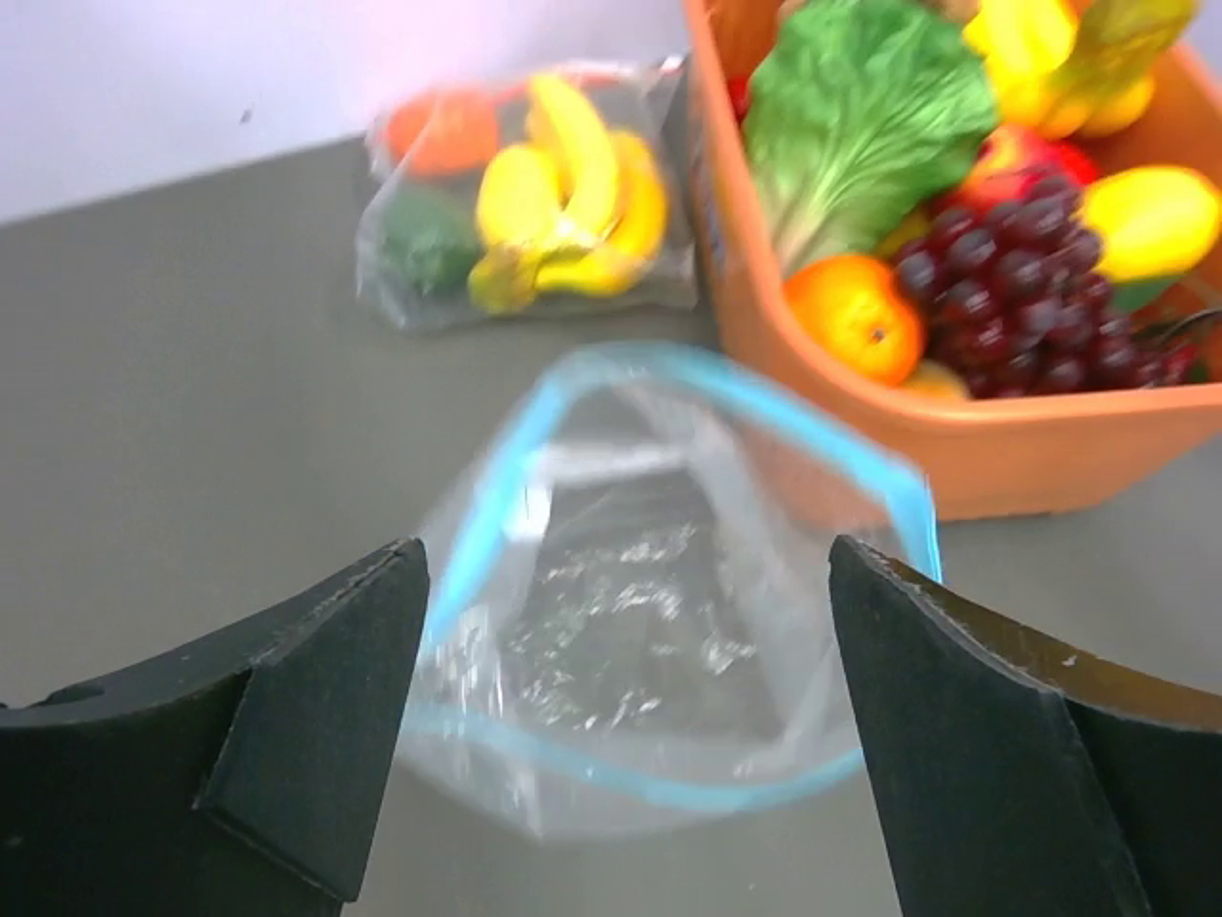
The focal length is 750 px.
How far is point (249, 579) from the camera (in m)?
0.422
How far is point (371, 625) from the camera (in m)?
0.117
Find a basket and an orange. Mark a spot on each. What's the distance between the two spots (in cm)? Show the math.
Basket: pixel (1058, 453), depth ≈ 33.9 cm
Orange: pixel (846, 304), depth ≈ 33.3 cm
Offset across the image ≈ 12.0 cm
Depth offset = 33.9 - 33.3 = 0.6 cm
Total distance = √(offset across the image² + depth offset²) = √(12.0² + 0.6²) = 12.0 cm
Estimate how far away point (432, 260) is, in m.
0.483
